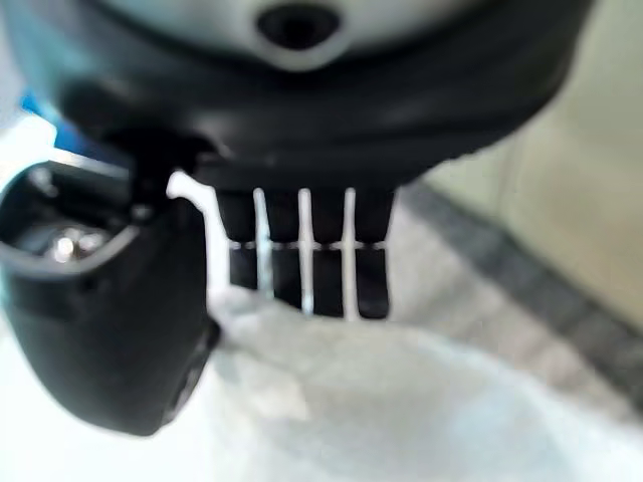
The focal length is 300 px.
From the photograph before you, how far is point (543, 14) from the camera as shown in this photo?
0.04 meters

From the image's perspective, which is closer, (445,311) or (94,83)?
(94,83)

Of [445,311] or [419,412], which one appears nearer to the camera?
[419,412]

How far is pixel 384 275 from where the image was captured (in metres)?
0.12

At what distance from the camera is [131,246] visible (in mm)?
57

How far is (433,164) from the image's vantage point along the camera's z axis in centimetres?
7.0

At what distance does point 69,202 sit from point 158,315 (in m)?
0.03

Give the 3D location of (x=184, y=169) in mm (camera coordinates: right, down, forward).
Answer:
(-30, -18, 66)

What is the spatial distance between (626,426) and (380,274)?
11.57 inches

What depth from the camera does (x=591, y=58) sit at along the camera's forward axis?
170 millimetres

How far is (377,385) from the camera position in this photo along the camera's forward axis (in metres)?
0.13

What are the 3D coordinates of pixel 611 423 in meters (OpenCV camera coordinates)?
(0.246, 0.145, 0.251)

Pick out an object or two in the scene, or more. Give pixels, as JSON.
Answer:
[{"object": "pale fabric", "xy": [422, 401]}]

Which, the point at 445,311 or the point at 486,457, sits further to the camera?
the point at 445,311

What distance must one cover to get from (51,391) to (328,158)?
8.0 centimetres

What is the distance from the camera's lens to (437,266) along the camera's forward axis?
0.38m

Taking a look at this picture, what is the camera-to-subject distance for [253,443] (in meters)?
0.15

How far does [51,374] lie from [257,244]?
2.87 inches
